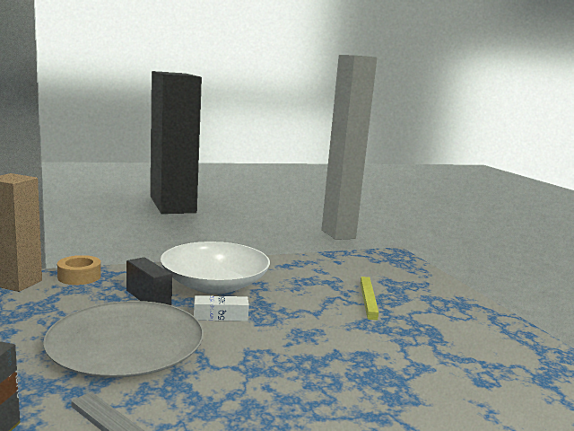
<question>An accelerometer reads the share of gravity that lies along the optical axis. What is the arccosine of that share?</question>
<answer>75 deg</answer>
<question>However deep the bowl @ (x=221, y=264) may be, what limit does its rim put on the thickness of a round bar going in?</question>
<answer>13 centimetres</answer>
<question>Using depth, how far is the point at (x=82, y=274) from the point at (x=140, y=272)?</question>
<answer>9 centimetres</answer>
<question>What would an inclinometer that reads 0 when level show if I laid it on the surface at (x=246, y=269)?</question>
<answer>35 deg</answer>
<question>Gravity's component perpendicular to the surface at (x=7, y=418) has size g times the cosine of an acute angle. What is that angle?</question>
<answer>90 deg</answer>
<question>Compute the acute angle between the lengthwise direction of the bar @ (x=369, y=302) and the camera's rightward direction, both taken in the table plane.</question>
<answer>87 deg</answer>
